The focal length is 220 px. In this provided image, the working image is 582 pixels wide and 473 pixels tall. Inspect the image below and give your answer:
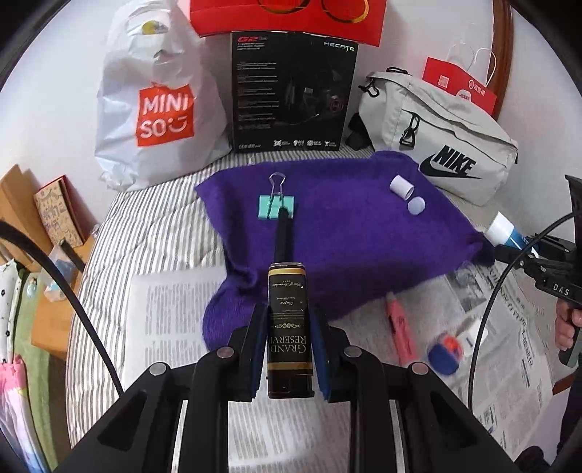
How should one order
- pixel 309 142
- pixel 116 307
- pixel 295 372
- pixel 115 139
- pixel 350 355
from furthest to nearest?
pixel 309 142, pixel 115 139, pixel 116 307, pixel 295 372, pixel 350 355

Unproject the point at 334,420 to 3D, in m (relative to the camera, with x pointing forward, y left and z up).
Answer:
(0.138, -0.037, -0.133)

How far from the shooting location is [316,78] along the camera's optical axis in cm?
29.0

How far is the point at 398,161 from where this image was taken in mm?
338

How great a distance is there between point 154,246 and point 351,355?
0.26 metres

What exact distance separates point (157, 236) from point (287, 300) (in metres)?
0.22

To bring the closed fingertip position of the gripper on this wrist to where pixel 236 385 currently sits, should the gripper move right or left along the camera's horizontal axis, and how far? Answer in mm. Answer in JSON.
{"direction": "left", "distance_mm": 17}

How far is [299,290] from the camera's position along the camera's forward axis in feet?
0.41

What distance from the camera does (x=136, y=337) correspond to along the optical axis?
0.17 metres

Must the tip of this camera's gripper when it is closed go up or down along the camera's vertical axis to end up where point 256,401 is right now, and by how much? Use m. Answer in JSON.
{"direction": "down", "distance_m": 0.082}

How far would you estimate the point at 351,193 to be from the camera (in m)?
0.31

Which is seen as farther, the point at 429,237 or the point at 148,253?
the point at 429,237

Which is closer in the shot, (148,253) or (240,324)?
(240,324)

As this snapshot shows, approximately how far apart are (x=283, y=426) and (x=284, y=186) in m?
0.28

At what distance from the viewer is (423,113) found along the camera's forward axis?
0.29m

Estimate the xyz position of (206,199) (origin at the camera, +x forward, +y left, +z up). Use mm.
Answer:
(254, 99, 64)

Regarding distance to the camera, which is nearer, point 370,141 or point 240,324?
point 240,324

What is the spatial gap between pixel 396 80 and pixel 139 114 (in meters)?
0.42

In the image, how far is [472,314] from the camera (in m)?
0.20

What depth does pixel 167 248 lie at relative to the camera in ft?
0.79

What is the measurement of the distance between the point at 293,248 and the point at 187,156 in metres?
0.22

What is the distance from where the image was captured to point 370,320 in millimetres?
198

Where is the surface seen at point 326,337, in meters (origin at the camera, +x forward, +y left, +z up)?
(0.086, -0.016, -0.035)

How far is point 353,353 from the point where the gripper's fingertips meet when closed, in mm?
62

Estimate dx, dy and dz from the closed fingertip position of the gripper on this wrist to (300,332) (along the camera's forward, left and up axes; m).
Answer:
(-0.019, -0.007, -0.007)

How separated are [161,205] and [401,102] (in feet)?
1.43

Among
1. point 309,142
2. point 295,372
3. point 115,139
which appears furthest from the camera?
point 309,142
